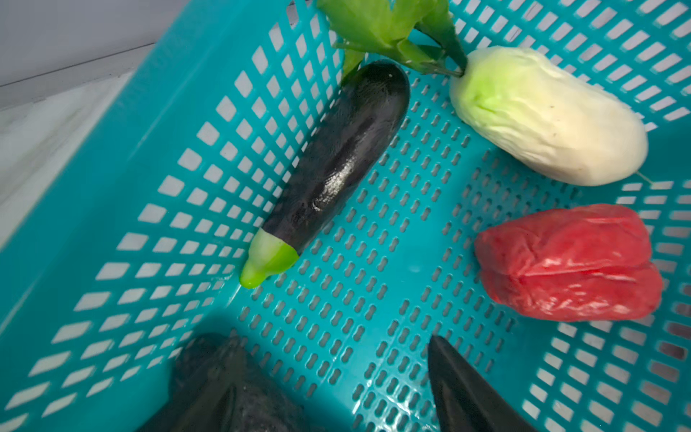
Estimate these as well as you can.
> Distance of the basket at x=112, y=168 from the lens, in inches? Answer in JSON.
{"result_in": 2.7}
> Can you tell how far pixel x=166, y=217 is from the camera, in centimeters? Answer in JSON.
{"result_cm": 8.9}
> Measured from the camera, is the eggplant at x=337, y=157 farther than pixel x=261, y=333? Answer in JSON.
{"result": false}
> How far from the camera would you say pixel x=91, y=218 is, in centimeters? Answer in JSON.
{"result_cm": 6.9}
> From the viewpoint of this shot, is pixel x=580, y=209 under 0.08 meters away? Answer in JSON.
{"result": false}
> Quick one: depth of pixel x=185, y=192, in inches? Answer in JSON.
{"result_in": 3.6}
